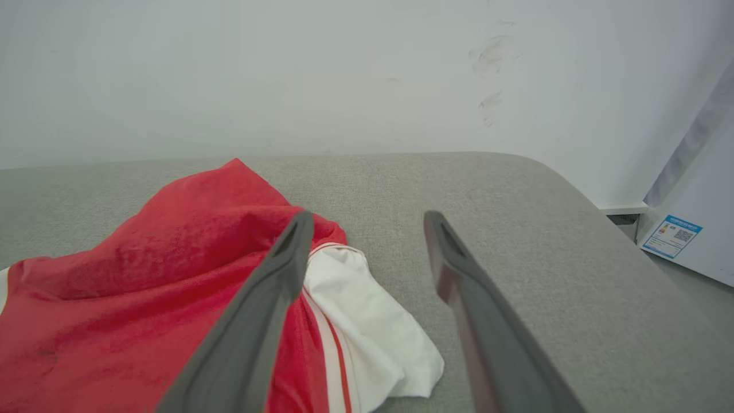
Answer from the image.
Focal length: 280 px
The Euclidean distance from the surface at (495, 236) to the surface at (598, 201) measures 68.1 centimeters.
Between the surface at (263, 232) and the surface at (598, 201), the lens is nearest to the surface at (263, 232).
distance from the surface at (530, 285) to the surface at (194, 105) is roughly 65.0 centimeters
Between the surface at (633, 142) and the surface at (495, 236), the greater distance from the camera belongs to the surface at (633, 142).
In this image, the depth of the surface at (115, 257) is roughly 18.5 centimeters.
Between the surface at (530, 285) and the surface at (194, 105), the one that lies farther from the camera is the surface at (194, 105).
